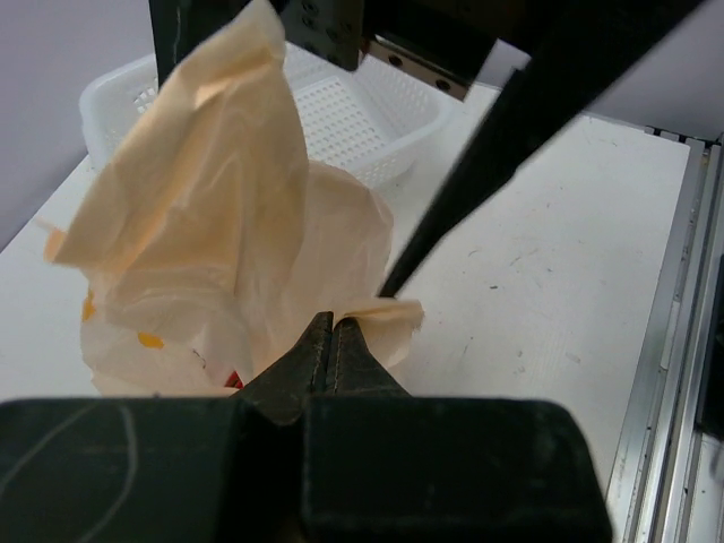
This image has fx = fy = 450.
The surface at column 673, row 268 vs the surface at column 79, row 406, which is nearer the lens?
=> surface at column 79, row 406
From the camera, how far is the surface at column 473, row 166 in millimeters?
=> 123
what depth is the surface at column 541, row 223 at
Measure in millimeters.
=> 501
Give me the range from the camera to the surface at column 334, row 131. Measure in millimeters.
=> 571
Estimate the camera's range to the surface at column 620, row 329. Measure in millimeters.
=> 445
